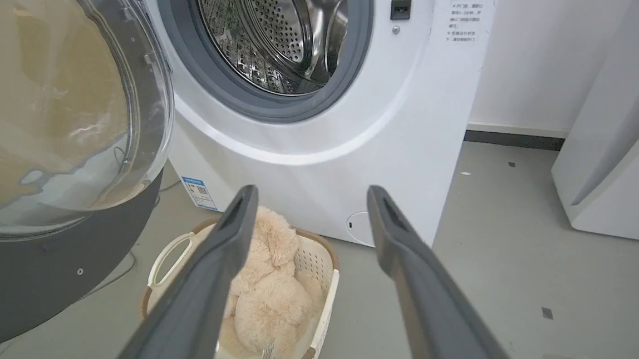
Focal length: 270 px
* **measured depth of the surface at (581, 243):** 59.3 cm
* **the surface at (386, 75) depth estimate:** 37.1 cm
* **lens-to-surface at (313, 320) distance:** 42.4 cm
